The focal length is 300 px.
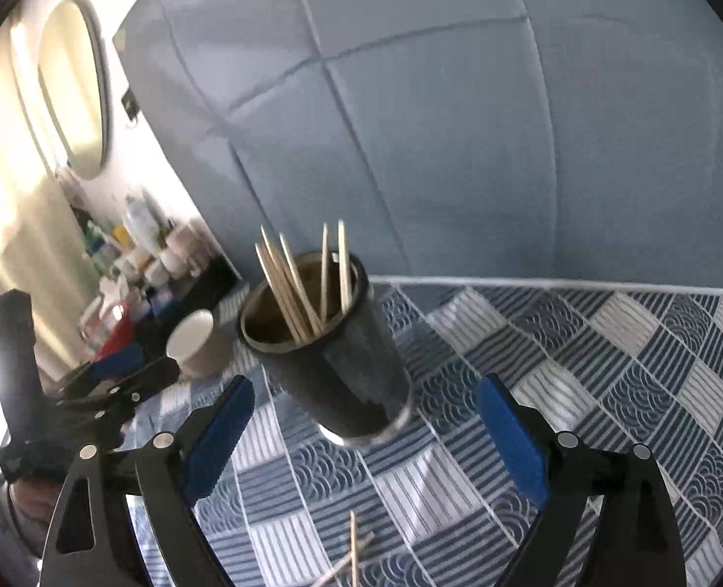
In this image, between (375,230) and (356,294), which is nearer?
(356,294)

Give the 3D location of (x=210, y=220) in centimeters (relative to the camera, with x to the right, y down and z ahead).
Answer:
(-29.0, -14.1, 51.8)

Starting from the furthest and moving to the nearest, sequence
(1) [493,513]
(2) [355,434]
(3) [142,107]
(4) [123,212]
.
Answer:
1. (4) [123,212]
2. (3) [142,107]
3. (2) [355,434]
4. (1) [493,513]

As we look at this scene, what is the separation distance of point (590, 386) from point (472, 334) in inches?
6.01

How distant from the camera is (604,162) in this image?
201mm

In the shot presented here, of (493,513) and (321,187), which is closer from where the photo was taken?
(493,513)

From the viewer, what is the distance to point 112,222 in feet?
2.116

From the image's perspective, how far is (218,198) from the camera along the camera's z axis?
1.525 feet

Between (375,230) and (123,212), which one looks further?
(123,212)

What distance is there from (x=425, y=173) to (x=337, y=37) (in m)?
0.175

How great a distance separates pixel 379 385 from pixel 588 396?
0.211 meters

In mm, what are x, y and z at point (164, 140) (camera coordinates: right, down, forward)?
(-354, -275, 406)

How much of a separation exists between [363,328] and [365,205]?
0.212 metres

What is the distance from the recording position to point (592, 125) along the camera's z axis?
0.599ft

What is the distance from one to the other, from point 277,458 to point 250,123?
410 millimetres

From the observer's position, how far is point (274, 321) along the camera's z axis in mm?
252

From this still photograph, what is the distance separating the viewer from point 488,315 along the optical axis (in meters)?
0.342

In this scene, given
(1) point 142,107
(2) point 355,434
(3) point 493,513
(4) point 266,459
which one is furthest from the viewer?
(1) point 142,107

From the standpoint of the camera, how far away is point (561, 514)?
0.137 ft

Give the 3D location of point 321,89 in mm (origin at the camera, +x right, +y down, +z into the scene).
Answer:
(-43, -218, 267)

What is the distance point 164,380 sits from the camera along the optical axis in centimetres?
15.7

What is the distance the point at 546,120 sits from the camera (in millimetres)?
205

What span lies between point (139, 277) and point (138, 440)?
1.626 feet
